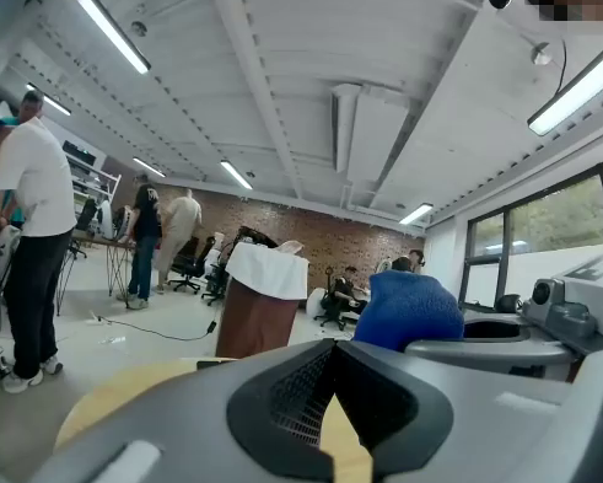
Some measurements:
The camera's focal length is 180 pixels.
In terms of distance to the camera, between the spot at x=396, y=355 and the spot at x=453, y=208 the larger belongs to the spot at x=453, y=208.
The range from the camera to the spot at x=175, y=176 is 5.15m.
The camera sees the spot at x=221, y=151 at a depth of 3.83m.
From the viewpoint of this photo, the spot at x=303, y=331 is 2.85m away.
In camera coordinates, the spot at x=295, y=200 has a depth of 4.90m.
